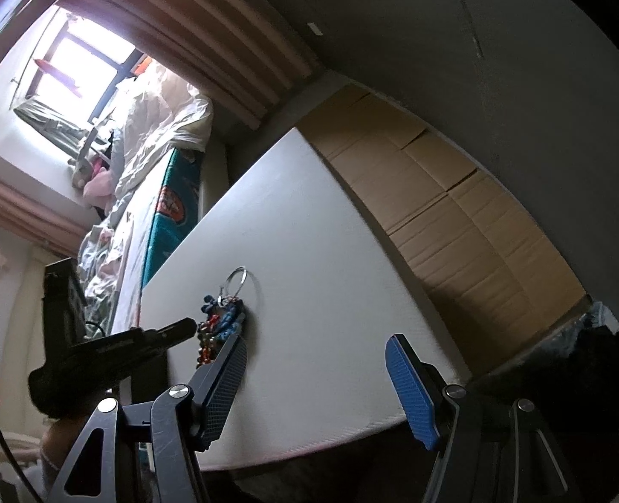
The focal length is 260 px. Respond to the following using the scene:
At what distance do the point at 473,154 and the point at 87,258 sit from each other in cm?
161.3

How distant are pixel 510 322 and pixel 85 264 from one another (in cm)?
158.1

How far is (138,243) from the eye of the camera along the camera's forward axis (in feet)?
2.117

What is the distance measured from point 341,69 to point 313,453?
5.221 feet

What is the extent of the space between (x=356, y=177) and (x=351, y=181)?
1.9 cm

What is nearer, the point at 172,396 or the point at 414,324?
the point at 172,396

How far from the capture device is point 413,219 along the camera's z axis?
667mm

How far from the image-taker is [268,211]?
0.297 metres

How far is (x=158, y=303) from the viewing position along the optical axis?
396mm

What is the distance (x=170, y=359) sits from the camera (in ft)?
1.013

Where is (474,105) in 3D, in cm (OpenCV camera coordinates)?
(37.0, -34.3, 44.3)

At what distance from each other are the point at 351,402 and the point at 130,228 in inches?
36.83

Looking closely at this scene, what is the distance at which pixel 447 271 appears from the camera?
1.816 feet

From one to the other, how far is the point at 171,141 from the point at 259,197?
97.8cm

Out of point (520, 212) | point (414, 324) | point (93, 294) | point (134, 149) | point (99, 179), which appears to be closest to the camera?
point (414, 324)

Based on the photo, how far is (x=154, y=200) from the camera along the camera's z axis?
0.735 meters

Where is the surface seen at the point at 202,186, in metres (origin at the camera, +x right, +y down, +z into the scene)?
(-0.432, -0.267, 0.984)

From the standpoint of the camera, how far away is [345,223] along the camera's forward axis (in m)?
0.218

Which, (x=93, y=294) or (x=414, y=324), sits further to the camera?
(x=93, y=294)

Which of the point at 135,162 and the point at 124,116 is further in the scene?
the point at 124,116

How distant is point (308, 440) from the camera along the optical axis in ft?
0.501

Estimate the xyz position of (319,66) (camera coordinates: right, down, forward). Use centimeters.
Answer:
(6.1, -121.4, 140.8)

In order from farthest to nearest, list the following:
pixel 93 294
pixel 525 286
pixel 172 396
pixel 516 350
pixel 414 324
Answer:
1. pixel 93 294
2. pixel 525 286
3. pixel 516 350
4. pixel 414 324
5. pixel 172 396
